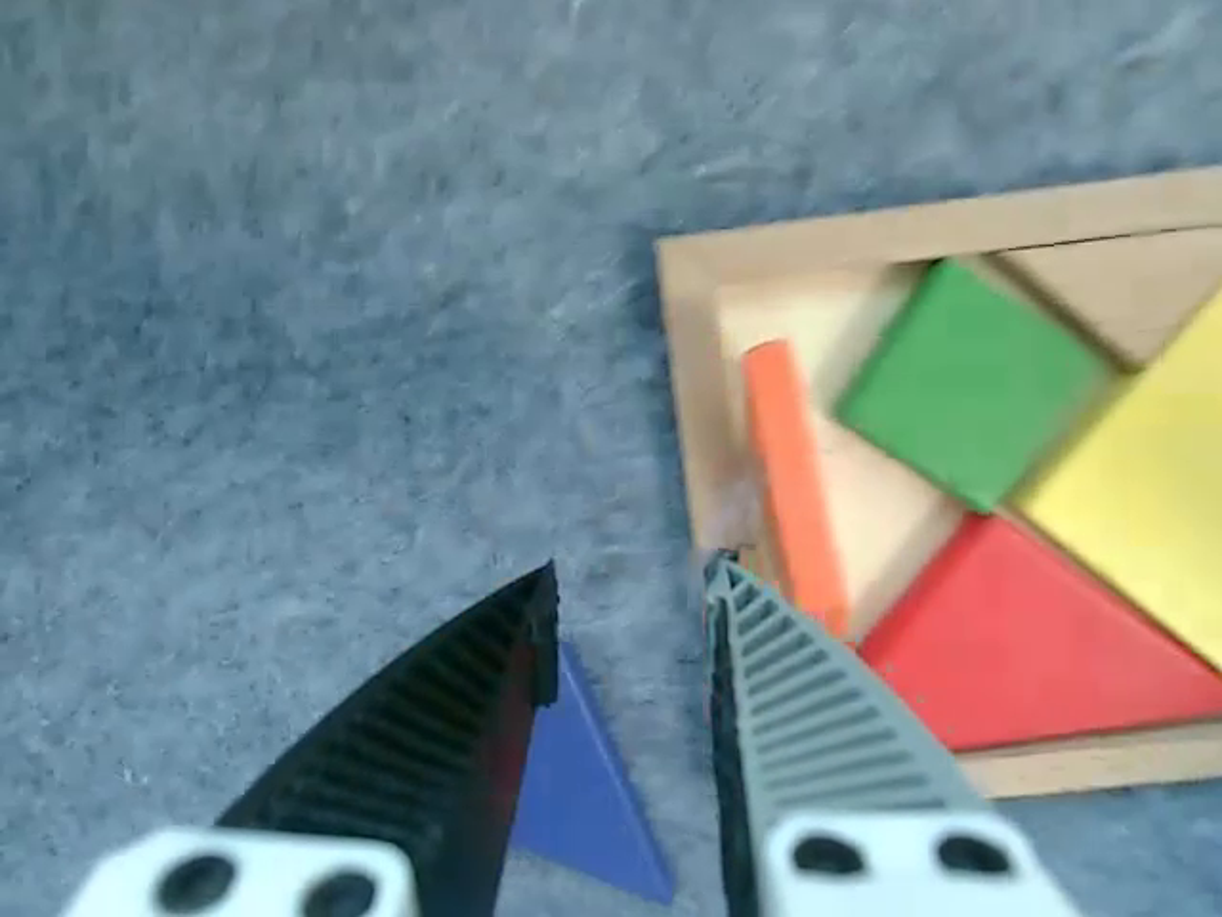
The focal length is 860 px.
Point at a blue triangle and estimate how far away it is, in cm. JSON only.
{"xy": [579, 810], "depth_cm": 17.9}
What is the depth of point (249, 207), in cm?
16.3
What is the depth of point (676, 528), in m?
0.17
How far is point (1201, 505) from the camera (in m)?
0.16
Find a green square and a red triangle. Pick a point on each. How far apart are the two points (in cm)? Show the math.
Green square: pixel (974, 381), depth ≈ 15.6 cm
Red triangle: pixel (1007, 648), depth ≈ 16.8 cm
Gap in the image plane ≈ 5.2 cm
Depth gap = 16.8 − 15.6 = 1.2 cm
Straight-line distance = √(gap in the image plane² + depth gap²) = √(5.2² + 1.2²) = 5.3 cm
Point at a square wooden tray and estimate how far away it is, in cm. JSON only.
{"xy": [821, 285], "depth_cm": 16.1}
